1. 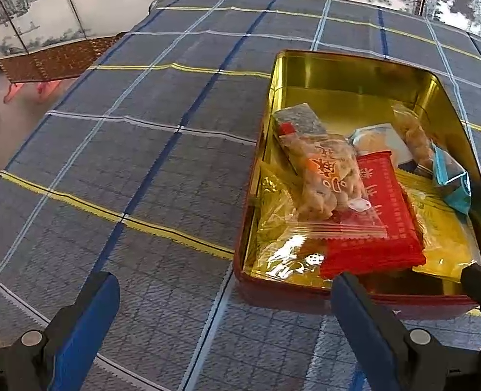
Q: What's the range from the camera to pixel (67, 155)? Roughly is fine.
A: 11in.
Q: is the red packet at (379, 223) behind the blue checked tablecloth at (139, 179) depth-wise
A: Nope.
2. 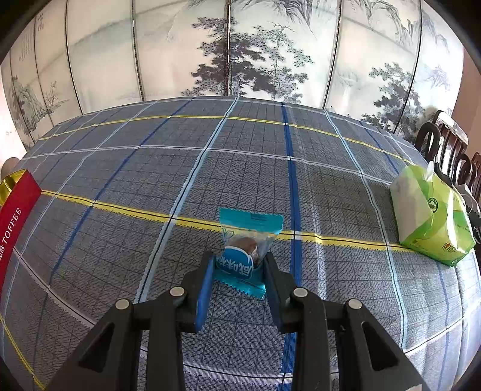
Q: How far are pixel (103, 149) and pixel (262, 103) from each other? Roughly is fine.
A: Estimated: 13in.
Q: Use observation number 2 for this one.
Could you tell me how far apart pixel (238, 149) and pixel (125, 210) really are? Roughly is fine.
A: I get 6in.
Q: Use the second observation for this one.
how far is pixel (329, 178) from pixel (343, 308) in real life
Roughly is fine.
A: approx 6in
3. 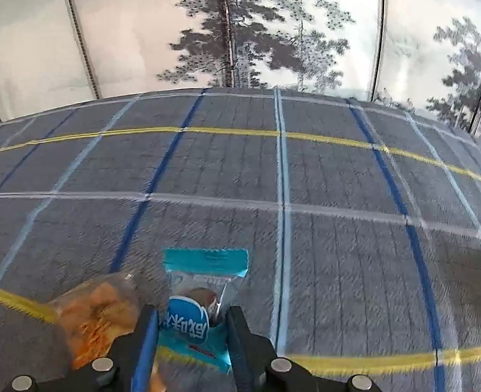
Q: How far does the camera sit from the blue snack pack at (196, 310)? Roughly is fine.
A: Roughly 4in from the viewpoint.
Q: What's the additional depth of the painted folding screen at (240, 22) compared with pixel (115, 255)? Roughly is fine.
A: I'd say 20in.
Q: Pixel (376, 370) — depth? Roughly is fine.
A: It's about 4in away.
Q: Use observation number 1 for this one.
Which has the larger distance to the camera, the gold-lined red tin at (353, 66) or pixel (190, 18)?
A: Probably pixel (190, 18).
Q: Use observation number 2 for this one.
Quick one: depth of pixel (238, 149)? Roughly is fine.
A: 9in.
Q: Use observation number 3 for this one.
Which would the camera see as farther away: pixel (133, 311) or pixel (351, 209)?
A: I think pixel (351, 209).
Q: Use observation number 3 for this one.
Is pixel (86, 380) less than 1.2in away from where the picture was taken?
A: Nope.
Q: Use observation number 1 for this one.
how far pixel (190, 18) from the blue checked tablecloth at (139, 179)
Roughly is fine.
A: That's roughly 14in.
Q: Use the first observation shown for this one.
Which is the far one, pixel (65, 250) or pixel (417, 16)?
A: I'd go with pixel (417, 16).
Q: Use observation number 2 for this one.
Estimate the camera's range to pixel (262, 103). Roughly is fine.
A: Estimated at 14in.
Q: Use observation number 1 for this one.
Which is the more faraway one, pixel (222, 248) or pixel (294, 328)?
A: Pixel (222, 248) is the more distant one.
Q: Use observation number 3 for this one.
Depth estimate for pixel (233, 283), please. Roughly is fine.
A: About 4in from the camera.
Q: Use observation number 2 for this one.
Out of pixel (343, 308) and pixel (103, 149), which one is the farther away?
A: Pixel (103, 149) sits farther back.
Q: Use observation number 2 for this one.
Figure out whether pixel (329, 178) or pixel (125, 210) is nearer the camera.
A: Pixel (125, 210) is nearer.
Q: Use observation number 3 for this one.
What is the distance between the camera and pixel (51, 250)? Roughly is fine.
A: That's 6in.
